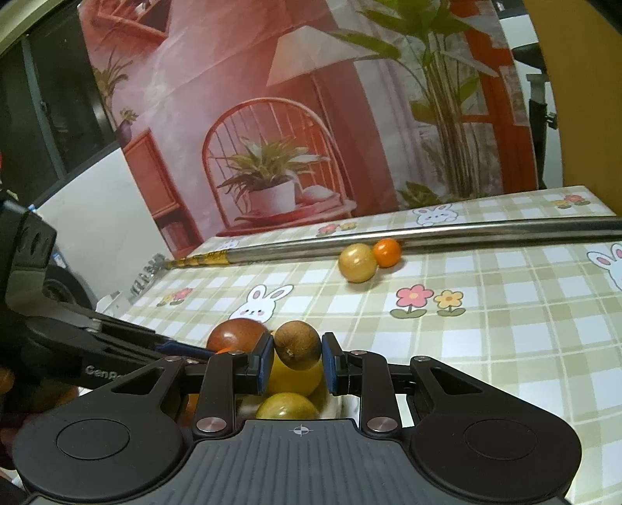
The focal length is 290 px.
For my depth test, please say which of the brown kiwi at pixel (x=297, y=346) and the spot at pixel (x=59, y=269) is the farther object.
The spot at pixel (x=59, y=269)
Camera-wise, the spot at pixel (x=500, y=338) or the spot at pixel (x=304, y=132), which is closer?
The spot at pixel (x=500, y=338)
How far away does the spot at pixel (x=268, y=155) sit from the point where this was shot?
723 mm
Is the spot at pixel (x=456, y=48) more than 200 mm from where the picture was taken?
Yes
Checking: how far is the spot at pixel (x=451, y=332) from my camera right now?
227 mm
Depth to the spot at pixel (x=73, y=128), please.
1765 mm
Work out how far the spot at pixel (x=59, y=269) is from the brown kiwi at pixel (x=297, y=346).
1581 mm
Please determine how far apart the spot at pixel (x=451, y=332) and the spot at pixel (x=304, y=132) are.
598 mm
